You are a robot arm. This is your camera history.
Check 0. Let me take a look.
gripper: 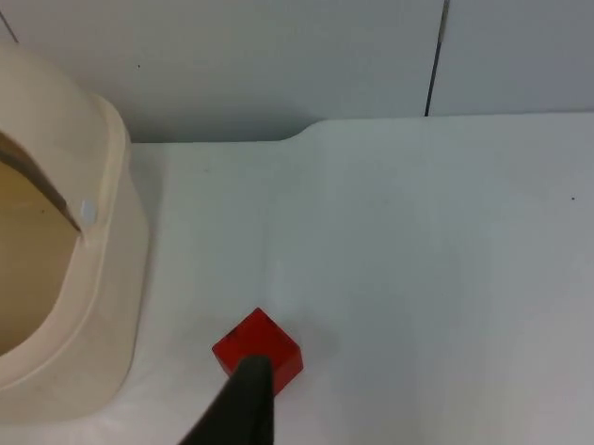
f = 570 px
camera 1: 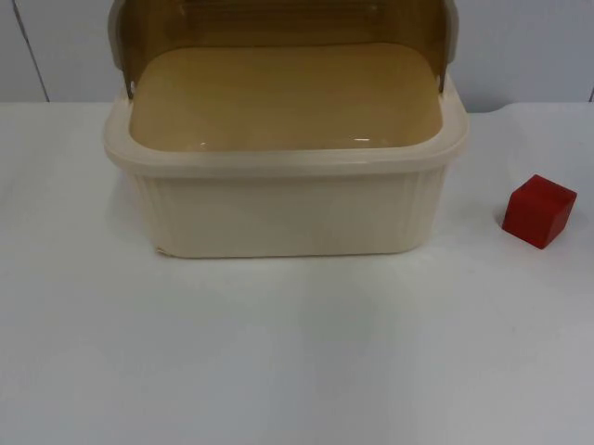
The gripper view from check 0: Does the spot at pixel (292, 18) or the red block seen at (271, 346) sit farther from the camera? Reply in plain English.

The spot at pixel (292, 18) is the farther one.

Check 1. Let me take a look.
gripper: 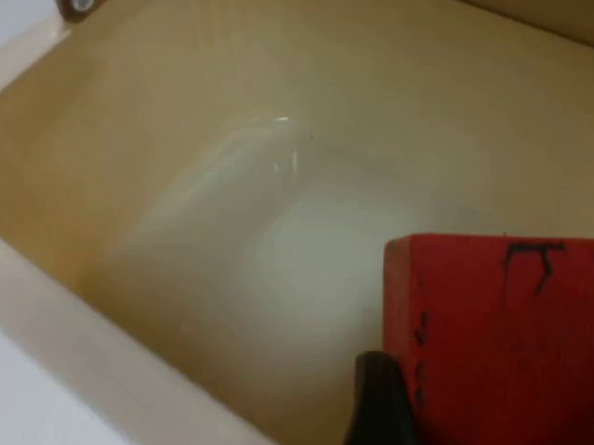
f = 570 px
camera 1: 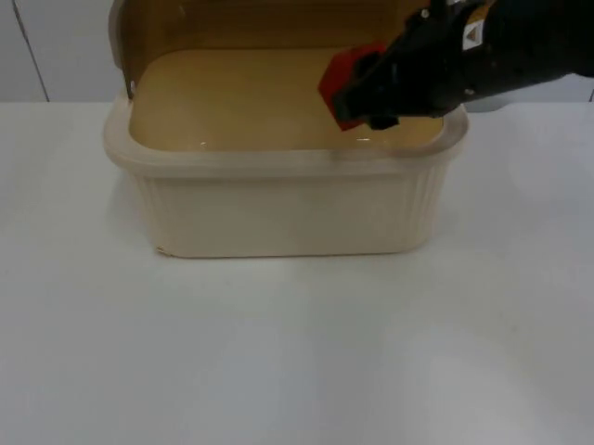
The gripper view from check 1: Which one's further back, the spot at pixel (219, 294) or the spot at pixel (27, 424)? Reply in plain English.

Probably the spot at pixel (219, 294).

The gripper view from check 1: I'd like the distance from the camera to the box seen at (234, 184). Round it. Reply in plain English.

Depth: 38 cm.

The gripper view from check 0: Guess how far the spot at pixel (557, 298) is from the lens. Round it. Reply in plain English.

It's roughly 50 cm from the lens.

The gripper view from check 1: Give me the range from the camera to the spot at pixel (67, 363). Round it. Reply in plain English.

It's roughly 17 cm from the lens.

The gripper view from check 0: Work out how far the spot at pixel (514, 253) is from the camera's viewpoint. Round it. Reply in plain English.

About 53 cm from the camera.

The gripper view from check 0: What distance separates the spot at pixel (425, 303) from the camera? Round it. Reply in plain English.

About 50 cm from the camera.

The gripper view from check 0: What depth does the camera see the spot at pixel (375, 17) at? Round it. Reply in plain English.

Looks like 53 cm.

